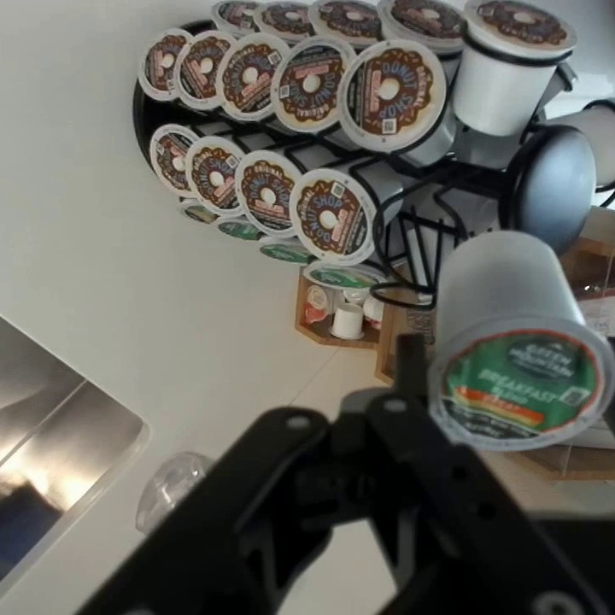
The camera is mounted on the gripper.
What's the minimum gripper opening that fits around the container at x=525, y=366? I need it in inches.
1.5
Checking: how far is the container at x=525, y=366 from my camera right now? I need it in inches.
5.7
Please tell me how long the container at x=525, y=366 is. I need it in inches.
2.4
